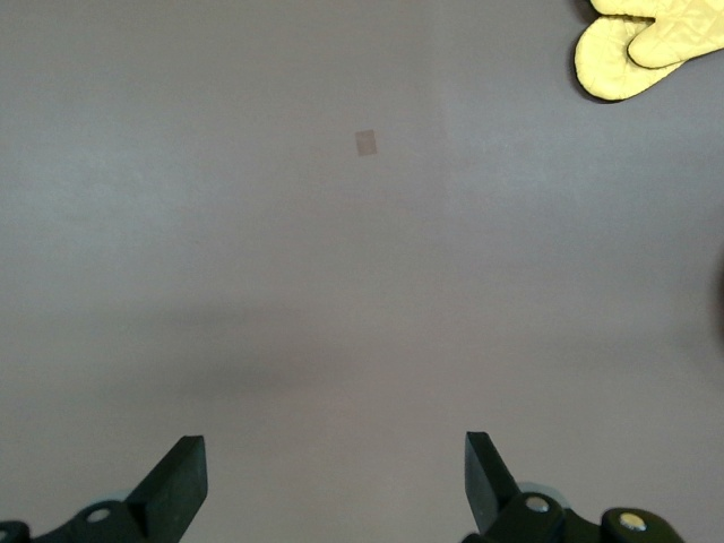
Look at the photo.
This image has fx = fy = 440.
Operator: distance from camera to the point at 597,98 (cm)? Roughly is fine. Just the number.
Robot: 54
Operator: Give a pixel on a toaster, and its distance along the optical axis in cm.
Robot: Toaster not found.
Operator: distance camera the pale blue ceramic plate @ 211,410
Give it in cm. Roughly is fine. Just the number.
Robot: No pale blue ceramic plate in view.
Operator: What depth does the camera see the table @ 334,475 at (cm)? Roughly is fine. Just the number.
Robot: 60
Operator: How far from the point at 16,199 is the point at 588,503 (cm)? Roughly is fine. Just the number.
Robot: 87
